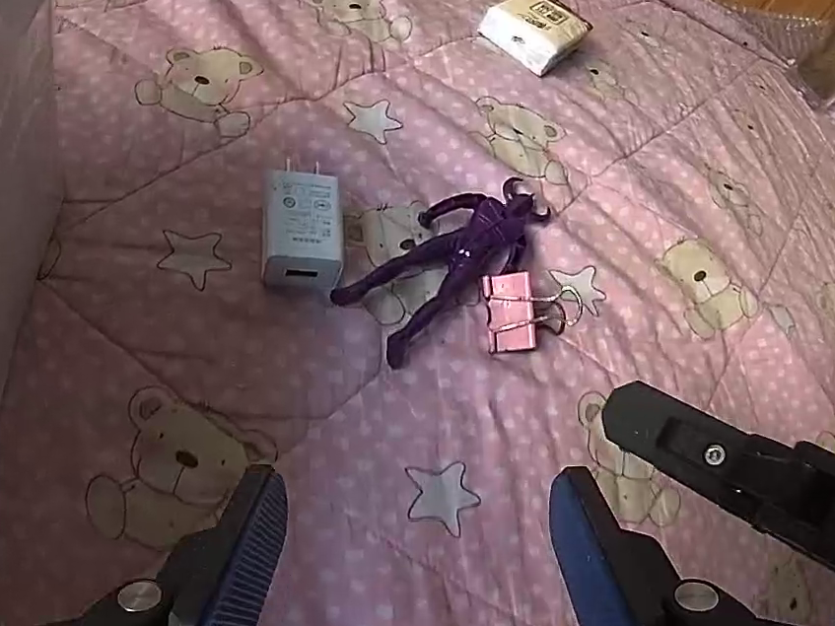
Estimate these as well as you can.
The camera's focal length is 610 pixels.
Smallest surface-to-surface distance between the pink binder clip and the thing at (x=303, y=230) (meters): 0.062
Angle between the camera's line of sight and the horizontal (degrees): 55
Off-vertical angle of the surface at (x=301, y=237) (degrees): 89
